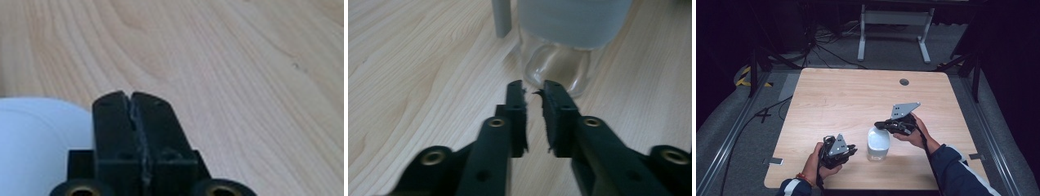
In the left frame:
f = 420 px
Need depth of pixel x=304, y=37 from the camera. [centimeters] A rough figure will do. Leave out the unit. 34
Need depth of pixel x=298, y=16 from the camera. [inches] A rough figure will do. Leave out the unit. 14
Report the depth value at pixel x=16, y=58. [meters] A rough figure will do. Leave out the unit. 0.28
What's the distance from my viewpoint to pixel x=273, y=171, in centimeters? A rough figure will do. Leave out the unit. 26
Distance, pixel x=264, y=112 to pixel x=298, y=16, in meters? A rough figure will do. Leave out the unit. 0.11
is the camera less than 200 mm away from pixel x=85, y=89 No.
